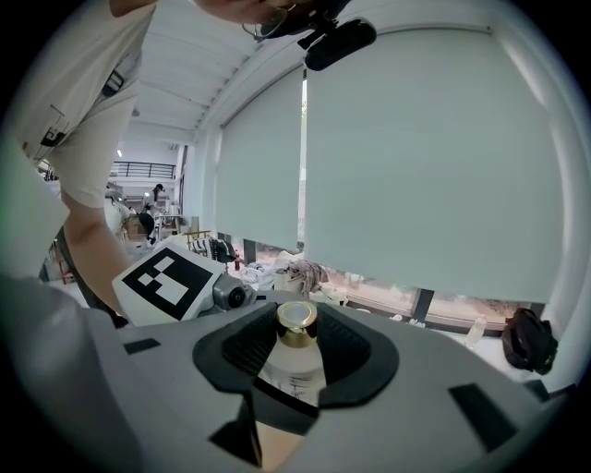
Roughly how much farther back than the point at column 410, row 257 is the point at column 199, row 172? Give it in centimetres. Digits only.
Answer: 162.9
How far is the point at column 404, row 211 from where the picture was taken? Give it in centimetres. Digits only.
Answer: 67.8
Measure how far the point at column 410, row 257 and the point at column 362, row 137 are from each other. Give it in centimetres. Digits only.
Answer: 81.8
